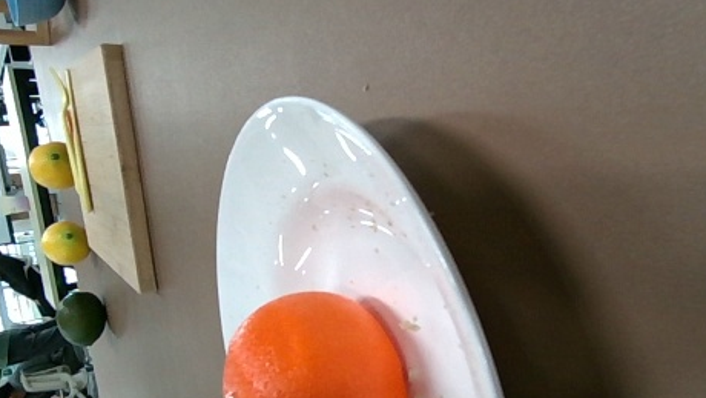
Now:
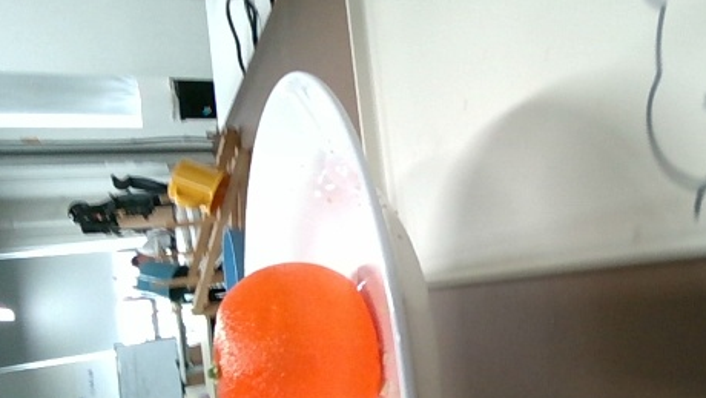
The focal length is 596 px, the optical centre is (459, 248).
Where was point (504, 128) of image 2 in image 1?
out of view
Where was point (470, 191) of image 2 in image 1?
out of view
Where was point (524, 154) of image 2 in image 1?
out of view
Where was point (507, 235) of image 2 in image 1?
out of view
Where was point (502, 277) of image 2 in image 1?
out of view
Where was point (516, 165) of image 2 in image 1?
out of view
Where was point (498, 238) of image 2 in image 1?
out of view
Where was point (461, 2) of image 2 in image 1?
out of view
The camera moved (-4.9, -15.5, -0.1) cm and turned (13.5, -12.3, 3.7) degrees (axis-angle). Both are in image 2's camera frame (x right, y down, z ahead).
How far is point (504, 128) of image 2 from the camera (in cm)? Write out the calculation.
Same point in image 1: out of view, so can't triangulate
Depth ≈ 27.7 cm
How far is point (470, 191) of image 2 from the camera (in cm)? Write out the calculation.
Same point in image 1: out of view, so can't triangulate
Depth ≈ 31.1 cm
